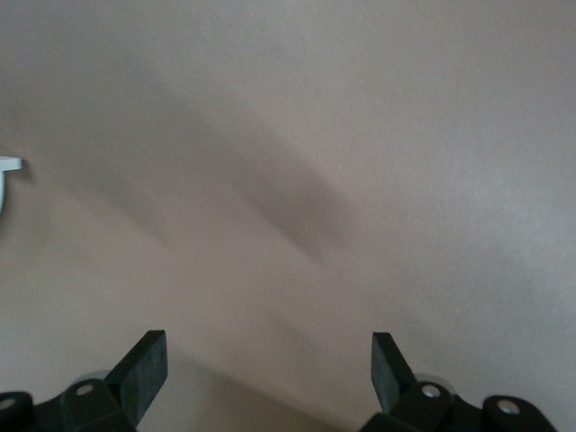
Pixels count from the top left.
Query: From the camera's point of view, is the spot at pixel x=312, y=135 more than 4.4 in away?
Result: Yep.
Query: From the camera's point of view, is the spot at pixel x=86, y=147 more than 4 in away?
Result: Yep.
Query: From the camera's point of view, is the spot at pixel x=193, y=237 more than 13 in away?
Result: Nope.
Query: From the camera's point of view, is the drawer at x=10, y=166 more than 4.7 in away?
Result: Yep.
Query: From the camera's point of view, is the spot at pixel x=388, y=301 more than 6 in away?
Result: Yep.
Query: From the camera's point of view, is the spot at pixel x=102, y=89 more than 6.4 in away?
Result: Yep.
